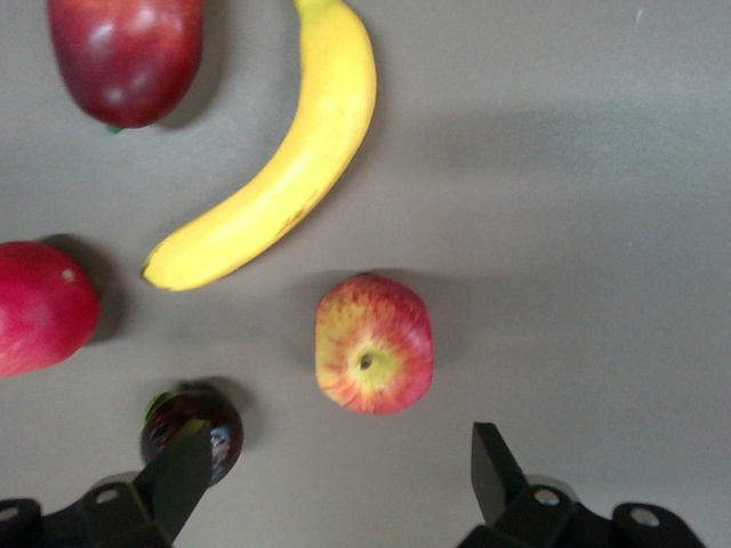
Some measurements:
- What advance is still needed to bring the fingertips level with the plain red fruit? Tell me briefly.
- 6.8 centimetres ahead.
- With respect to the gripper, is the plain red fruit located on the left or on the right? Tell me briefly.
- My answer: left.
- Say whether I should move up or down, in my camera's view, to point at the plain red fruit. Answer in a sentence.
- I'd say up.
